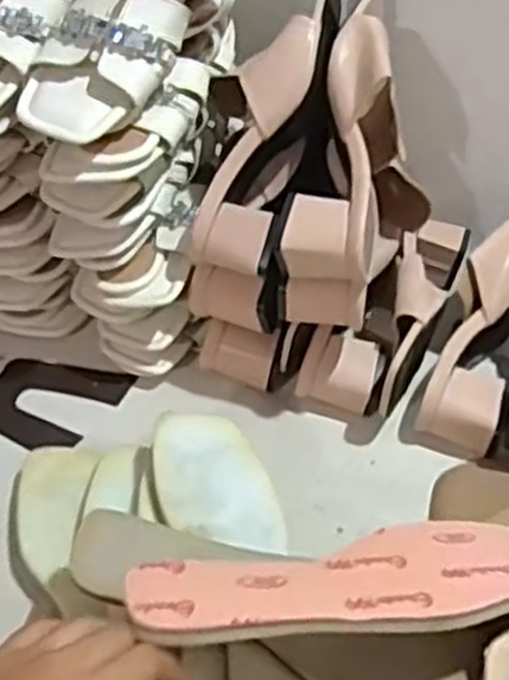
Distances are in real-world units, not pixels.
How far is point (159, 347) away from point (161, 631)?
0.29 meters

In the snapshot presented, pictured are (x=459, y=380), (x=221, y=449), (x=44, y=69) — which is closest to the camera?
(x=44, y=69)

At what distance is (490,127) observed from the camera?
76.6cm

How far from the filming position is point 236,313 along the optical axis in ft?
2.33

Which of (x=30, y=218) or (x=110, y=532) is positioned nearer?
(x=110, y=532)

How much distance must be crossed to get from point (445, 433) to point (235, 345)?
17.7 cm

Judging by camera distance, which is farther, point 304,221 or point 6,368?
point 6,368

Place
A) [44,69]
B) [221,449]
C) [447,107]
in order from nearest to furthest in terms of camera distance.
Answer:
1. [44,69]
2. [221,449]
3. [447,107]

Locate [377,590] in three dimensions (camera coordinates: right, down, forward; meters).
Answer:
(0.067, 0.134, 0.494)

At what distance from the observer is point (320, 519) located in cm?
66.4

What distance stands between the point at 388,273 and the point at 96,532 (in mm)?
320

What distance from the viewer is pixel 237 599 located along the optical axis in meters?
0.47

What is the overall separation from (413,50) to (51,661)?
550mm

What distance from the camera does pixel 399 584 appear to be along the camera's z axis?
50.1 centimetres

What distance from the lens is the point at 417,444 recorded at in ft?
2.32

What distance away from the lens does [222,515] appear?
59.4 cm

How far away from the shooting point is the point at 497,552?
54.0cm

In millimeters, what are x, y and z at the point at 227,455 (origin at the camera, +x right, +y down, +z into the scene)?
(-19, 79, 623)

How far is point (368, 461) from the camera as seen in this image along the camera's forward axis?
697mm

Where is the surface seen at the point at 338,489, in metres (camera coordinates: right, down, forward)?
(0.064, 0.111, 0.681)

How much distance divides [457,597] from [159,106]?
35.8cm

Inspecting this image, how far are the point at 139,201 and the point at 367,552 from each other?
0.28 metres

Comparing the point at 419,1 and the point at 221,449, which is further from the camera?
the point at 419,1
